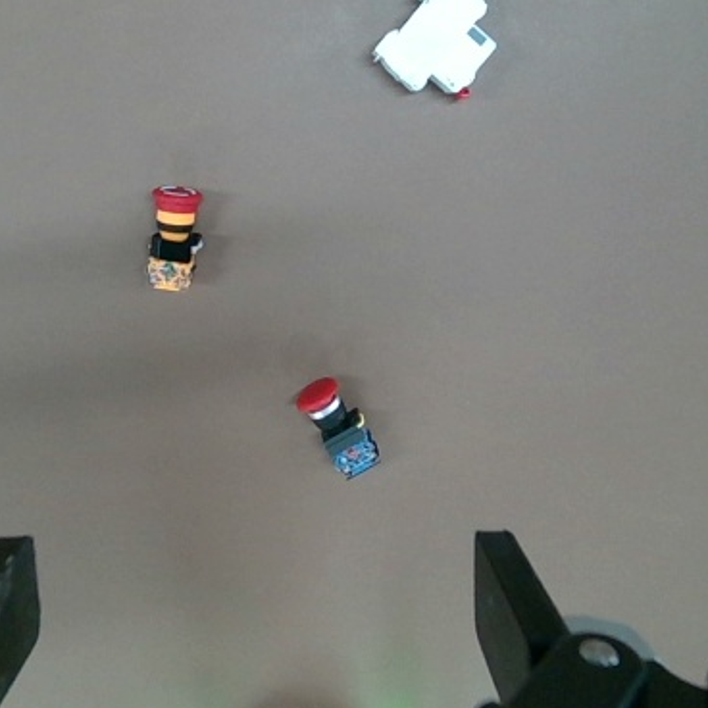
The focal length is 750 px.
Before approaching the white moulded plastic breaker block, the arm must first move 4.3 inches right and 7.1 inches up.
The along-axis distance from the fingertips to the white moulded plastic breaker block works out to 15.2 inches.
